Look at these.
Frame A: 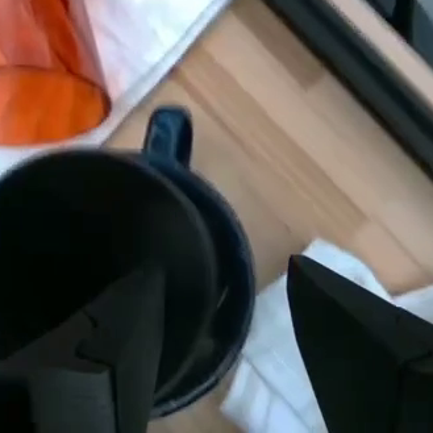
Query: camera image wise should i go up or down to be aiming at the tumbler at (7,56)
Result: Go up to aim at the tumbler at (7,56).
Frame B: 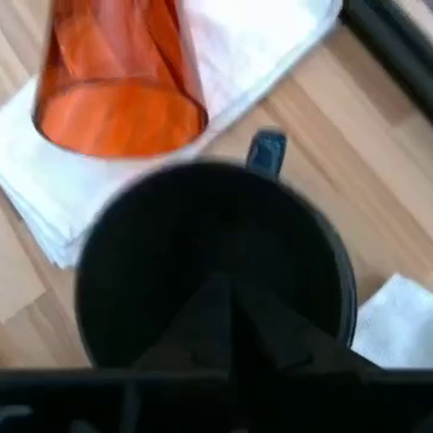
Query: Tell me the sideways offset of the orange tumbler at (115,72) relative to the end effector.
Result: Roughly 0.046 metres to the left for the orange tumbler at (115,72).
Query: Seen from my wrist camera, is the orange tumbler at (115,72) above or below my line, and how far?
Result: 0.056 metres up relative to the gripper axis.
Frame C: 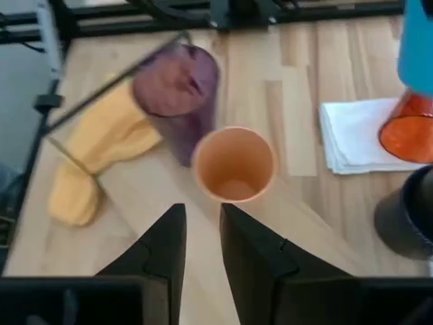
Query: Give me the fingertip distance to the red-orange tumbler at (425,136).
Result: The gap is 0.421 metres.
